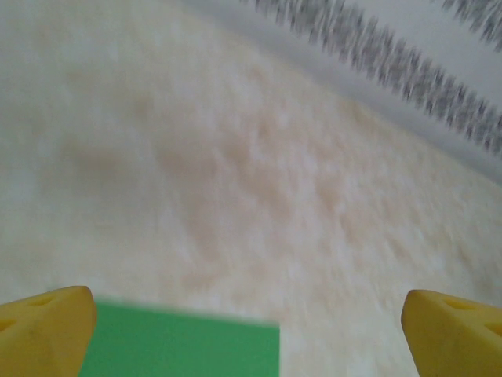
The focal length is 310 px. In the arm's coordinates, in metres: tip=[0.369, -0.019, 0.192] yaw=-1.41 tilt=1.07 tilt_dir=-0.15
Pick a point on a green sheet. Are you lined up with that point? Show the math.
Green sheet: pixel (136, 342)
Going straight down, the gripper lands at: (128, 342)
Error right in the image ≈ 0.006 m
Error up in the image ≈ 0.000 m
Image right, in the arm's axes = (cos(yaw), sin(yaw)) = (cos(-1.41), sin(-1.41)) = (0.160, -0.987)
Image up, in the arm's axes = (-sin(yaw), cos(yaw)) = (0.987, 0.160)
Move = error right × image right + error up × image up = 0.006 × (0.160, -0.987) + 0.000 × (0.987, 0.160) = (0.001, -0.006) m
Goal = tip + move = (0.369, -0.019) + (0.001, -0.006) = (0.370, -0.025) m
Length of the move = √(0.001² + (-0.006)²) = 0.006 m
Lined up (within 0.02 m)? 0.006 < 0.02, so yes
